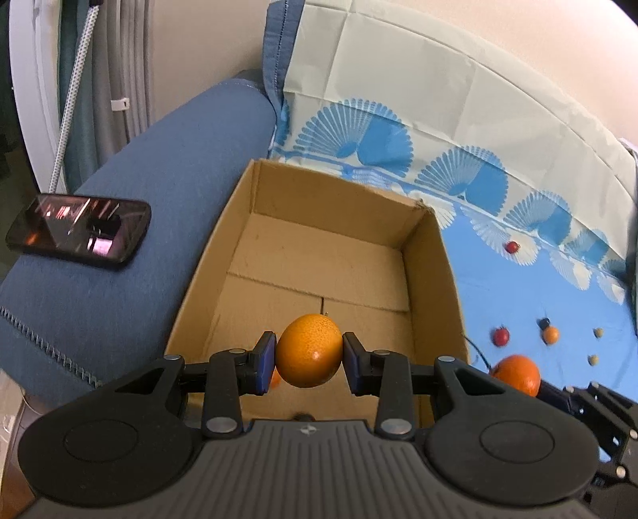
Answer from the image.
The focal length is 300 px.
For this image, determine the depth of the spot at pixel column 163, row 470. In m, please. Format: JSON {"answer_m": 0.042}
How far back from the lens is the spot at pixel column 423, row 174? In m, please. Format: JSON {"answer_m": 0.651}
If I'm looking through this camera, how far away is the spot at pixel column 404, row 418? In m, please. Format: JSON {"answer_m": 0.062}
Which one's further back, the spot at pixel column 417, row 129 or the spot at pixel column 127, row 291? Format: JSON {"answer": "spot at pixel column 417, row 129"}
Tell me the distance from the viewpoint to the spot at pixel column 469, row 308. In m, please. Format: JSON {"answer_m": 0.486}
